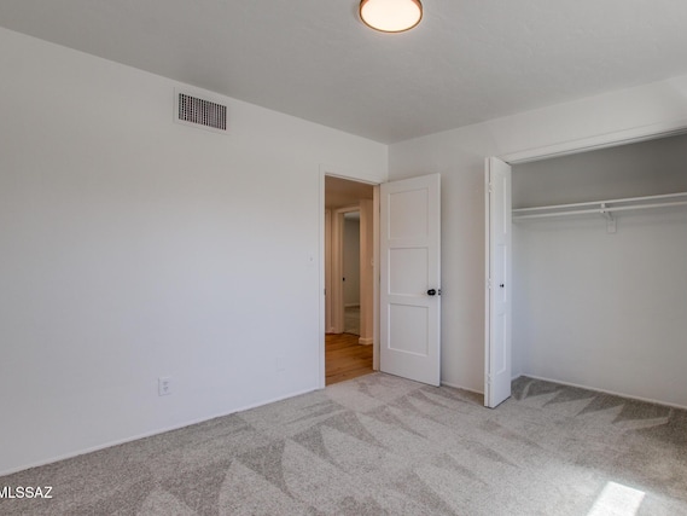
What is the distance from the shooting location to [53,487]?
207cm

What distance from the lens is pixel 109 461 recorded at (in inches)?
92.2

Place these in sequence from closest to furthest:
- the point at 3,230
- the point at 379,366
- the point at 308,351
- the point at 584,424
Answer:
1. the point at 3,230
2. the point at 584,424
3. the point at 308,351
4. the point at 379,366

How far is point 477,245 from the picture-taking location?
12.3 feet

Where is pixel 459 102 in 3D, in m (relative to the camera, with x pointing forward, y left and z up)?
(3.21, -0.94, 1.26)

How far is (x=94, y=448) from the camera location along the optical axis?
2.45m

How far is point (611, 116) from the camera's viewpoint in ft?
9.90

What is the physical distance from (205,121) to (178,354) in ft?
5.75

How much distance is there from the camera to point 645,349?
3.51 m

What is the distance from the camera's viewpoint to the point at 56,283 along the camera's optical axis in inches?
91.5

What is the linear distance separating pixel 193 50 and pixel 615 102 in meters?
3.02

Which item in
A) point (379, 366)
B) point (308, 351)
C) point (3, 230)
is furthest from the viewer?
point (379, 366)

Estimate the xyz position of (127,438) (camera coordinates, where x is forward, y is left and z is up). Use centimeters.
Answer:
(258, 144, -120)

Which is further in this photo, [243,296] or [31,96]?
[243,296]

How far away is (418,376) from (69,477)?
2.94 metres

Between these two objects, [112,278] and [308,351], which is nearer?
[112,278]

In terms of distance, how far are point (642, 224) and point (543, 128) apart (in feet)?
4.04

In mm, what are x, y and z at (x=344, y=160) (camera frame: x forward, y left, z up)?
(4000, -9, 995)

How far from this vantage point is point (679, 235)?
333 centimetres

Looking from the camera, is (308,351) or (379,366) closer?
(308,351)

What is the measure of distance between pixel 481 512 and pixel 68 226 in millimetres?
2798

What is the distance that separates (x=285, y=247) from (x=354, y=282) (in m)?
7.69

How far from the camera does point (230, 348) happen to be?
3.12 meters
